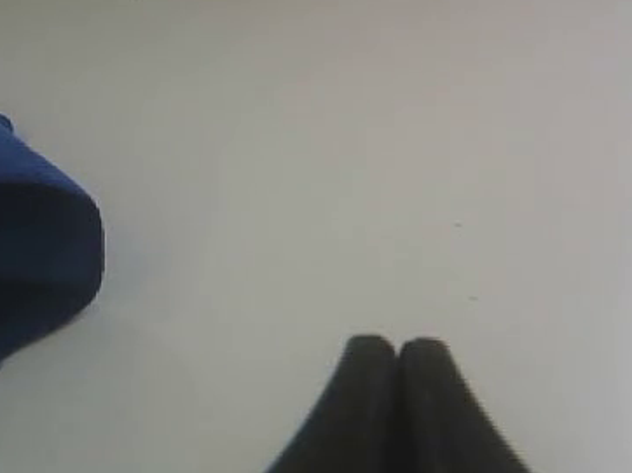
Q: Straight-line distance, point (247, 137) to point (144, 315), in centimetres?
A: 13.4 centimetres
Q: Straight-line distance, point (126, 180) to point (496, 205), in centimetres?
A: 17.9 centimetres
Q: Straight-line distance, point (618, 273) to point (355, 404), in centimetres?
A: 30.0 centimetres
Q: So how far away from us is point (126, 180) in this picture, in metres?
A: 0.425 metres
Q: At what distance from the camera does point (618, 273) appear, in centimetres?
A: 36.8 centimetres
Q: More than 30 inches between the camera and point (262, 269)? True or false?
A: false
